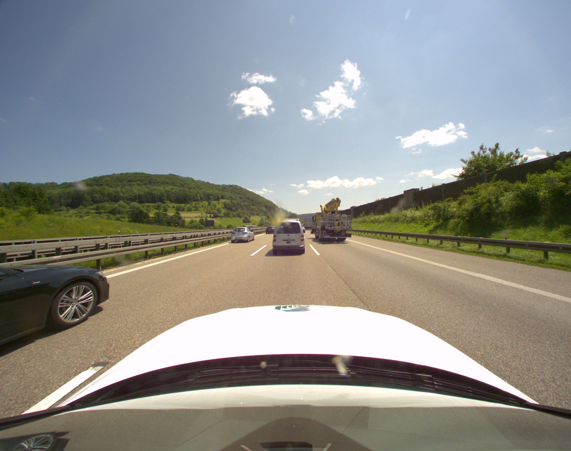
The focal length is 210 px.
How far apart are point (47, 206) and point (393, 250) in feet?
259

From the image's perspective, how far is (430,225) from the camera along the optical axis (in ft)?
65.1

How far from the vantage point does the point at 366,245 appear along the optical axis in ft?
48.5

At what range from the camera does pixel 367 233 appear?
87.2ft

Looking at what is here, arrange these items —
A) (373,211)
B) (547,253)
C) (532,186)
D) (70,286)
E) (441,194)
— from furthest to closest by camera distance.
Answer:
1. (373,211)
2. (441,194)
3. (532,186)
4. (547,253)
5. (70,286)

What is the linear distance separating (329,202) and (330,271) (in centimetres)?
1430

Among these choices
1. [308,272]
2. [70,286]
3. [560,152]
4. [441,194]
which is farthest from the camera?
[441,194]

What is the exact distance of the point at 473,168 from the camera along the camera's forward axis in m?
21.3

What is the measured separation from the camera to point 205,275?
22.0 ft

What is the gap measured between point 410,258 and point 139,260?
12465 mm

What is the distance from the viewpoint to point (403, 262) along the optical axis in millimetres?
8268

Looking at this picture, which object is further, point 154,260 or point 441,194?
point 441,194

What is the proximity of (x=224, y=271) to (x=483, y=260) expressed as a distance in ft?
32.4

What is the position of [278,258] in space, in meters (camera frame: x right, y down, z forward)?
(-0.53, 1.57, 9.98)

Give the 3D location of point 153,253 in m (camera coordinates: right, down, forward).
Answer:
(-7.57, 1.58, 11.91)

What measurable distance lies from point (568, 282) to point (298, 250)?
8.98m

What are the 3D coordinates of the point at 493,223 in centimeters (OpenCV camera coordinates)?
(1312, -2, 1372)

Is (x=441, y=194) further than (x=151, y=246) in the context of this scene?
Yes

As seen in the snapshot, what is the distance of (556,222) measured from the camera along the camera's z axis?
414 inches

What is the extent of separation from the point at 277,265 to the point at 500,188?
15443mm

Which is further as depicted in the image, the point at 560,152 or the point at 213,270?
the point at 560,152

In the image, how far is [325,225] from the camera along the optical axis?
19843 millimetres

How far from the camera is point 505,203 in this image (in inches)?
539
